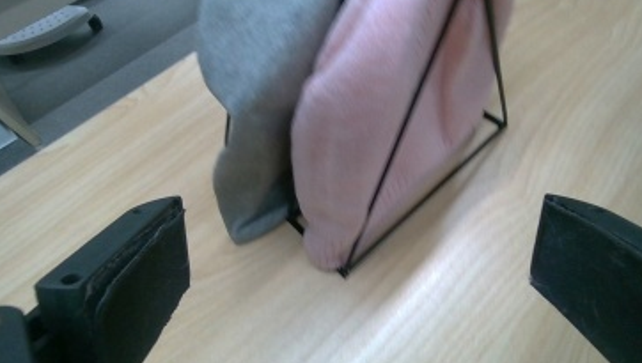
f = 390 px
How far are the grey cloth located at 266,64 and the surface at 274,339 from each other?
17 cm.
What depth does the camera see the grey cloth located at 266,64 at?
19 cm.
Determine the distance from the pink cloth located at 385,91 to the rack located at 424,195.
14 cm.
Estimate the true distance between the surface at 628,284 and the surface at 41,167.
45 cm.
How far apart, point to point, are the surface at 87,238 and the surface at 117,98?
120 cm.
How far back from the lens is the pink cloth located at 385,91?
18 cm.
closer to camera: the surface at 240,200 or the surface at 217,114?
The surface at 240,200.
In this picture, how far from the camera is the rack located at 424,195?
30 cm.
